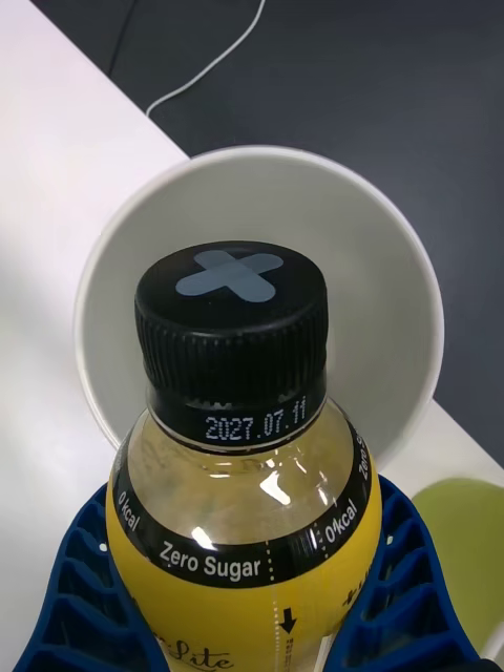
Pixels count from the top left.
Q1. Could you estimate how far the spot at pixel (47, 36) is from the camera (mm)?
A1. Estimated at 496 mm.

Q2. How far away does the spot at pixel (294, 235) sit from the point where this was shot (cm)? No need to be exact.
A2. Maybe 33 cm.

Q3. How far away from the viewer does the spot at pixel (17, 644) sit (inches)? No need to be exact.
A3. Looks like 18 in.

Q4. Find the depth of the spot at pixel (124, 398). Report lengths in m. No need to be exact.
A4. 0.27 m from the camera.

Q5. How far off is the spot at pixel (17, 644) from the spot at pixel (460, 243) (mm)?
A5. Looks like 1269 mm.

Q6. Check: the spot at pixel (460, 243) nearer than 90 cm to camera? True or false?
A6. false

